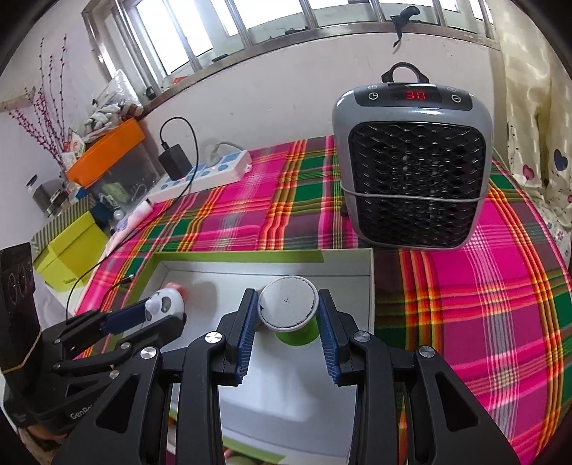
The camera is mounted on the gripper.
Q: does the spot at [133, 203] sit further than 30 cm away from the lens
A: yep
Q: Is the grey heater near [411, 168] farther from the camera than the spot at [150, 312]?
A: nope
Q: Next, the distance between the spot at [340, 215] and the grey heater near [411, 168].
A: 11.6 cm
